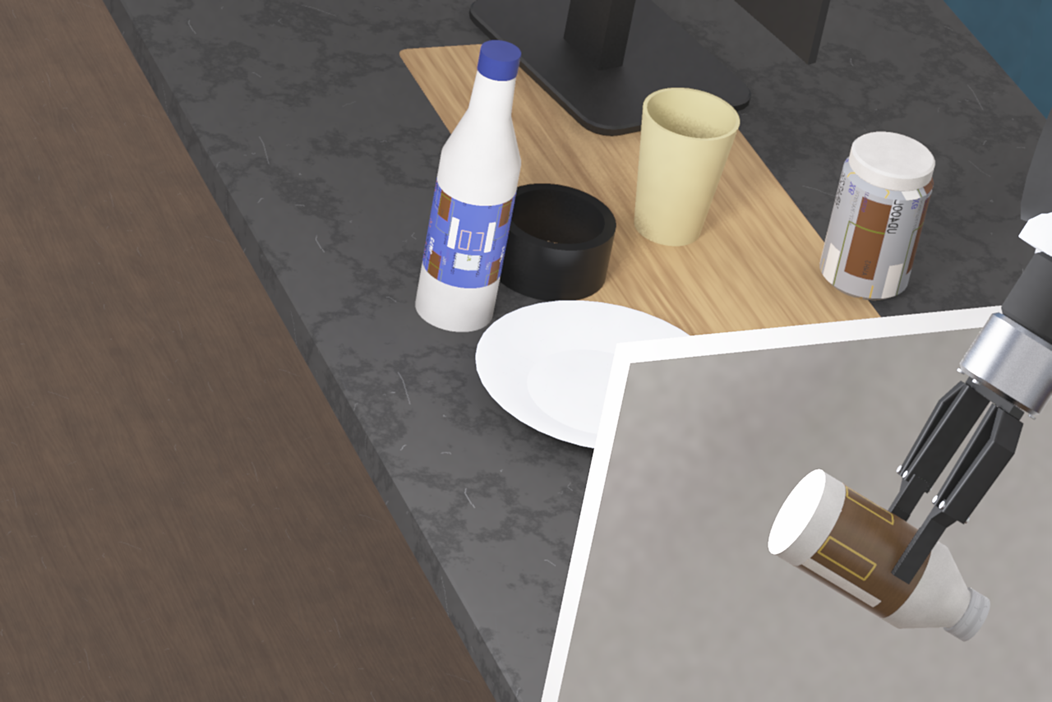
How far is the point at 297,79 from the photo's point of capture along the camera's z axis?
3230 mm

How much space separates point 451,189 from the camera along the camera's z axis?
2901mm

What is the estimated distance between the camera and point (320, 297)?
2974 millimetres

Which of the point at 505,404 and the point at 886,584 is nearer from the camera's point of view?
the point at 886,584

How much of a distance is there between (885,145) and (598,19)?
13.26 inches

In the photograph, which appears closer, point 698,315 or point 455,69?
point 698,315

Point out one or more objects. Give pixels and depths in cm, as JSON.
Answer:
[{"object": "jar", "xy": [878, 216], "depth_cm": 304.2}, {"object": "bottle", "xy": [868, 556], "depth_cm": 230.4}]

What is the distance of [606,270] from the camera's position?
119.69 inches

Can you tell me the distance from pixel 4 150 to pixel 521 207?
5.166ft

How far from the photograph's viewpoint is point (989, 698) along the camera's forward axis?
269.4 centimetres

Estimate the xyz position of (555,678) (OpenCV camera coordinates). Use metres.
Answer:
(0.019, 0.212, 2.533)

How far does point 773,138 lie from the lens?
327.5cm

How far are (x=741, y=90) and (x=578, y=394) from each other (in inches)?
19.36

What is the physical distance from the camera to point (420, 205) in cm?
310.3

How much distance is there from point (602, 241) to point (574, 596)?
57.2 cm

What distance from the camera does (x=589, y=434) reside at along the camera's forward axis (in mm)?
2872

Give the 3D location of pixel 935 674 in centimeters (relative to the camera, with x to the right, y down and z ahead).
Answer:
(27.9, 22.0, 265.8)

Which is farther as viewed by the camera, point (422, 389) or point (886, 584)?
point (422, 389)
